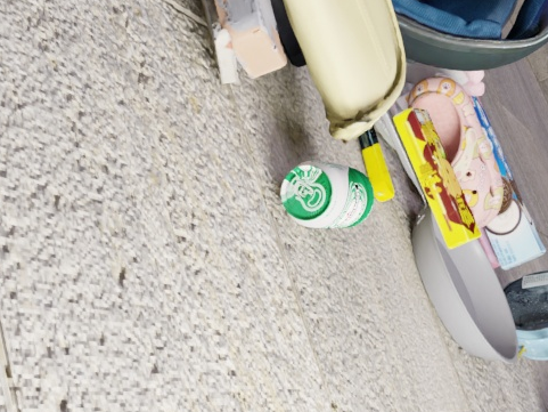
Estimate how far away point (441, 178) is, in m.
1.08
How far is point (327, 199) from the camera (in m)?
0.82
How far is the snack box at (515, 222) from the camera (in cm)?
133.5
